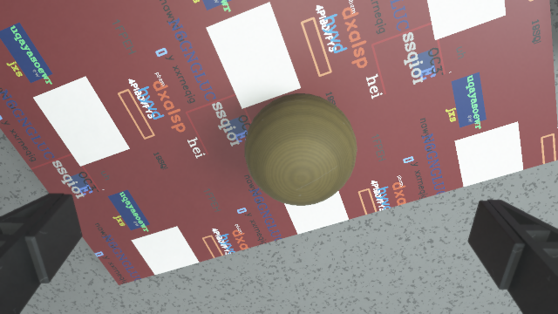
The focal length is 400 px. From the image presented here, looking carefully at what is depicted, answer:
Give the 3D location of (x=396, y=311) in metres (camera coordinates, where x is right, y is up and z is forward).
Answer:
(0.067, -0.088, 0.226)

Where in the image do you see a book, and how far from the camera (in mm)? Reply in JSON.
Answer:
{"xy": [208, 67], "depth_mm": 149}

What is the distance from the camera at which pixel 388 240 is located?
203mm

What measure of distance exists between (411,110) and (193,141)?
3.48 inches

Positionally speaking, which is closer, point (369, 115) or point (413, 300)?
point (369, 115)

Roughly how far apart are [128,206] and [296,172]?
9.4cm

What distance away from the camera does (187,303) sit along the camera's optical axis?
22.7cm

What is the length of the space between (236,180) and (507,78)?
11.4cm

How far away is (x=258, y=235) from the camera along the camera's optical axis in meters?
0.186

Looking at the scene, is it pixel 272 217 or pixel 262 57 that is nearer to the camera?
pixel 262 57

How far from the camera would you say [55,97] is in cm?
15.6

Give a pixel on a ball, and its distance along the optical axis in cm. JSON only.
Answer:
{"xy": [300, 149], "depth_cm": 12.2}

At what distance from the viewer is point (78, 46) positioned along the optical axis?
0.147 metres

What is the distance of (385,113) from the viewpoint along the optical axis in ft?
0.513

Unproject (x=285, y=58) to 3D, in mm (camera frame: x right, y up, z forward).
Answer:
(2, 37, 147)

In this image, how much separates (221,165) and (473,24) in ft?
0.360

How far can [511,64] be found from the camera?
146 millimetres

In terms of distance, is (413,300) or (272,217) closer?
(272,217)

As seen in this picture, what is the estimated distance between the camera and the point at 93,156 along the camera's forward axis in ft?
0.552
